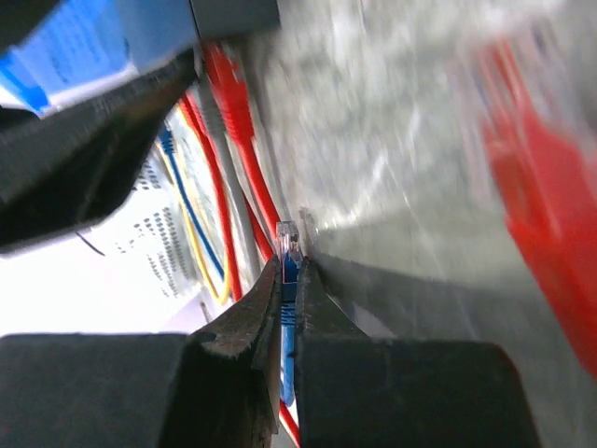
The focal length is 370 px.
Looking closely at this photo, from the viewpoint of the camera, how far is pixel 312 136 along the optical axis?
0.11 m

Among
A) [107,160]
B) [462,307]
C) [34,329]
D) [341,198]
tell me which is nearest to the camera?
[462,307]

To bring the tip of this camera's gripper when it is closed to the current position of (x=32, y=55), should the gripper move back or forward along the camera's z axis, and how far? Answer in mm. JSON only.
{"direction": "forward", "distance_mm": 198}

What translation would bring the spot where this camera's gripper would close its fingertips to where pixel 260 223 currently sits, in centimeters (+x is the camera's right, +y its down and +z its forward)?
(-1.8, -1.8, 3.9)

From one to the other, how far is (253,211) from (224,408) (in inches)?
5.64

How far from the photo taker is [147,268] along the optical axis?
525 millimetres

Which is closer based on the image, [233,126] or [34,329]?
[233,126]

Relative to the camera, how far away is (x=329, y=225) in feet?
0.40

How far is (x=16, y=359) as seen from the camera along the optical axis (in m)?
0.03

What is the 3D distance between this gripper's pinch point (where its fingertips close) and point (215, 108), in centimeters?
7.4

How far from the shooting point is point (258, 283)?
11.2cm

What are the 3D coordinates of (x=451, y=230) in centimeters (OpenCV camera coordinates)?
(3.0, 0.2, 7.5)

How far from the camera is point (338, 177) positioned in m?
0.11

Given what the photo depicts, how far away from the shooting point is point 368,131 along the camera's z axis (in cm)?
8.7

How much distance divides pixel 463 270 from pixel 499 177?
0.02 m

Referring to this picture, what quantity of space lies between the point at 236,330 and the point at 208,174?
208 millimetres

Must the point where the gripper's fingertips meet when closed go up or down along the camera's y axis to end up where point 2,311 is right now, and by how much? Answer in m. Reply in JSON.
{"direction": "down", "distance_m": 0.156}

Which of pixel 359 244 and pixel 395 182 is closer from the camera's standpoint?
pixel 395 182

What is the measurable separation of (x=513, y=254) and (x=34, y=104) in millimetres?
517

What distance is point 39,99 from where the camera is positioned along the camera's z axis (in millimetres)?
422

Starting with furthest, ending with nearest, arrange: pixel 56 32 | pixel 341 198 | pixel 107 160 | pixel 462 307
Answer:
pixel 56 32 → pixel 107 160 → pixel 341 198 → pixel 462 307

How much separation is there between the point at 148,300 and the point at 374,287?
0.54 metres

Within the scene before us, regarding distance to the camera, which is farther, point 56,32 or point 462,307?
point 56,32

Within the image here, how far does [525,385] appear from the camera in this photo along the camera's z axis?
71 mm

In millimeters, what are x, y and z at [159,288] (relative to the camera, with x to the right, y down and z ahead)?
(-231, 105, 573)

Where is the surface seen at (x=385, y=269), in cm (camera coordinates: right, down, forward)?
(2.2, 1.3, 10.2)
